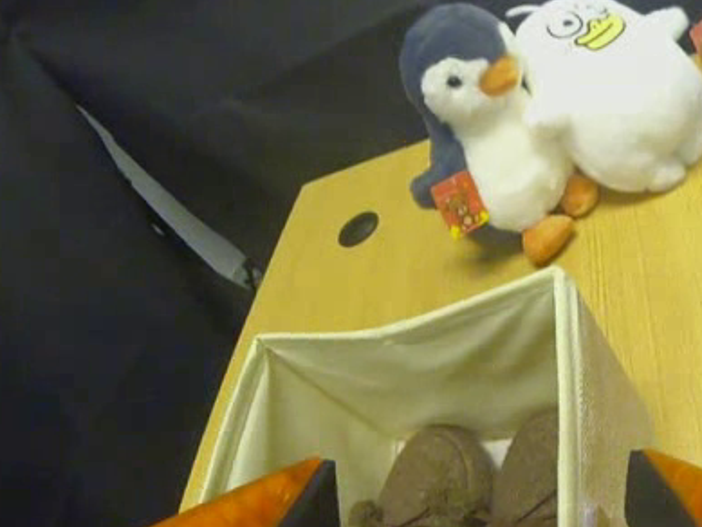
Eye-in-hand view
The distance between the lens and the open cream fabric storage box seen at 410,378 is 334 millimeters.
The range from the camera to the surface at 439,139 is 486 millimeters.
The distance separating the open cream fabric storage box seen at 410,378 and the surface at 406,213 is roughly 379 millimeters.
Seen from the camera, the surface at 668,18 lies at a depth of 432 millimeters.
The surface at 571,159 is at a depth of 473 millimeters.
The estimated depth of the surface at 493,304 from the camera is 266 millimeters.
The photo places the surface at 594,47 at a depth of 412 millimeters.
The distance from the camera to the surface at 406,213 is 684 millimeters.
